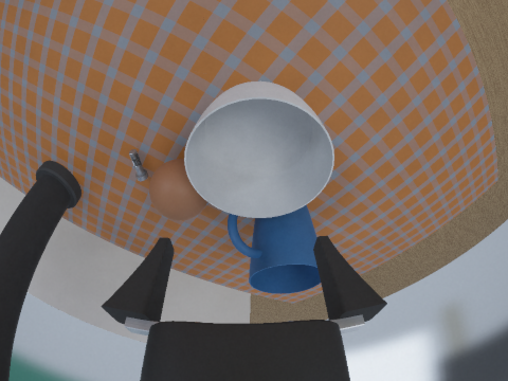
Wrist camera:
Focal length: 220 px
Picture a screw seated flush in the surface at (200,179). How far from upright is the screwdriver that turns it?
87 degrees.

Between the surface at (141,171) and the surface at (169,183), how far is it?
72 millimetres.

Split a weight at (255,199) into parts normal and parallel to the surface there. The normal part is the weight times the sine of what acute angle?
4 degrees.

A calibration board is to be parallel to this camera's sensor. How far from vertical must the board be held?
46 degrees.

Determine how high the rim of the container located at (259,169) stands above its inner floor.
56 millimetres.

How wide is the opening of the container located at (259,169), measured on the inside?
120 millimetres.

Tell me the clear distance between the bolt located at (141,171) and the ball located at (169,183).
22 millimetres.

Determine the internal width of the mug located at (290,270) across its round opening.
82 millimetres.

